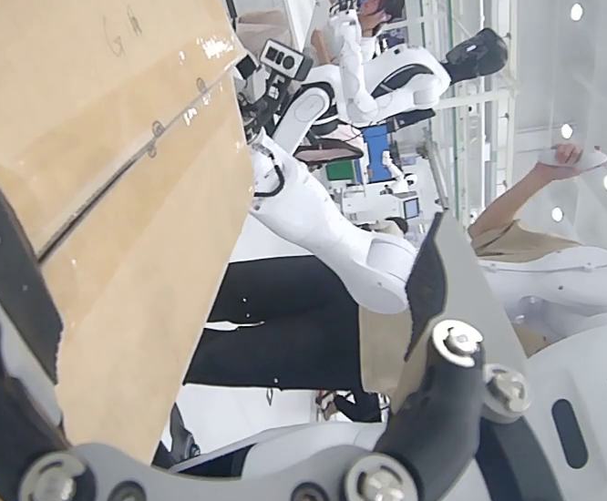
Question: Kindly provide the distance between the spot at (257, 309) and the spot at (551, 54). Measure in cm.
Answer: I get 636.2 cm.

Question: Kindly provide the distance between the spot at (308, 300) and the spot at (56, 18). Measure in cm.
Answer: I get 114.7 cm.

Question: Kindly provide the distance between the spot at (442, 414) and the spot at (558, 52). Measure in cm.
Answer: I get 720.7 cm.

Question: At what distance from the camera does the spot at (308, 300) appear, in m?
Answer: That's 1.260 m.

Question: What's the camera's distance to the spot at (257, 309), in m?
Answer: Approximately 1.307 m.

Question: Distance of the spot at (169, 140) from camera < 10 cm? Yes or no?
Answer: No.

